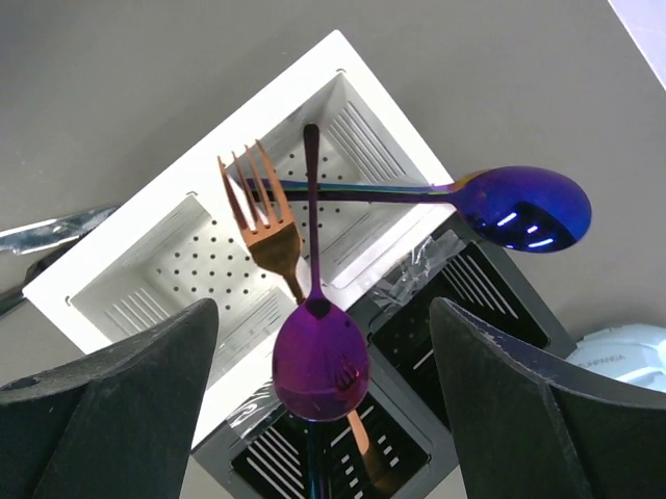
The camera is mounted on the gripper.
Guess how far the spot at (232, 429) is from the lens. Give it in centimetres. That's 19.9 centimetres.
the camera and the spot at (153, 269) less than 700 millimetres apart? Yes
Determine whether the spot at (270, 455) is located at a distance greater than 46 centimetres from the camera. No
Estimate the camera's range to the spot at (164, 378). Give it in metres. The spot at (164, 378) sits about 0.100 metres away.
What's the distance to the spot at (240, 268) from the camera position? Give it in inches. Around 11.7 inches.
